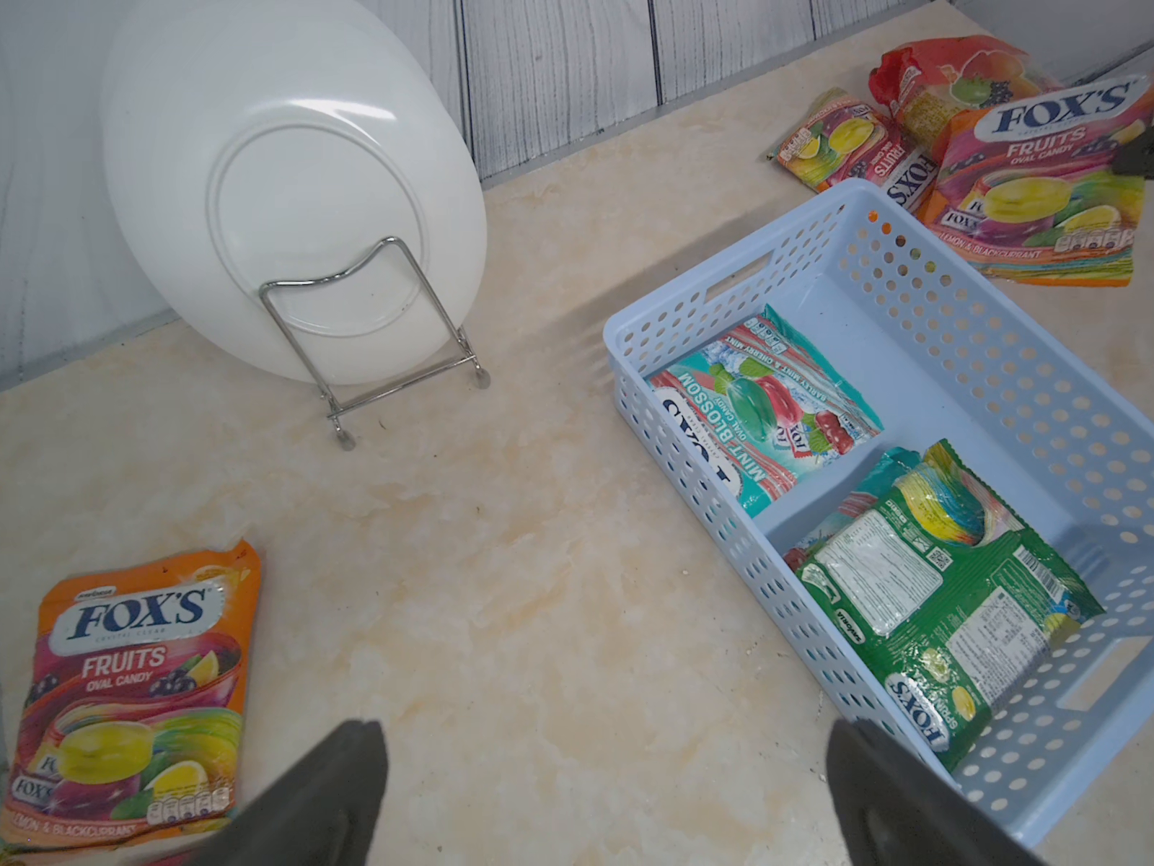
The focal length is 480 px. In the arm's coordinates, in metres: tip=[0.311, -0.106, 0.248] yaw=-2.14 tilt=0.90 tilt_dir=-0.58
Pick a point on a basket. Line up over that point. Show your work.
Basket: pixel (957, 368)
Spot straight below the gripper: (587, 709)
Offset right in the picture ≈ 0.287 m
Offset up in the picture ≈ 0.223 m
Picture right, in the arm's axes = (cos(yaw), sin(yaw)) = (cos(-2.14), sin(-2.14)) = (-0.539, -0.842)
Picture up, in the arm's axes = (-sin(yaw), cos(yaw)) = (0.842, -0.539)
Move = offset right × picture right + offset up × picture up = 0.287 × (-0.539, -0.842) + 0.223 × (0.842, -0.539) = (0.033, -0.362) m
New position = tip + move = (0.311, -0.106) + (0.033, -0.362) = (0.344, -0.468) m
Length of the move = √(0.033² + (-0.362)²) = 0.364 m
Lined up to begin with (within 0.02 m)? 0.364 ≥ 0.02, so no
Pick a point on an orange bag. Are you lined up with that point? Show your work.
Orange bag: pixel (125, 762)
Spot straight below the gripper: (587, 709)
Offset right in the picture ≈ -0.263 m
Offset up in the picture ≈ -0.023 m
Picture right, in the arm's axes = (cos(yaw), sin(yaw)) = (cos(-2.14), sin(-2.14)) = (-0.539, -0.842)
Picture up, in the arm's axes = (-sin(yaw), cos(yaw)) = (0.842, -0.539)
Move = offset right × picture right + offset up × picture up = -0.263 × (-0.539, -0.842) + (-0.023) × (0.842, -0.539) = (0.122, 0.234) m
New position = tip + move = (0.311, -0.106) + (0.122, 0.234) = (0.433, 0.128) m
Length of the move = √(0.122² + 0.234²) = 0.264 m
Lined up (within 0.02 m)? 0.264 ≥ 0.02, so no
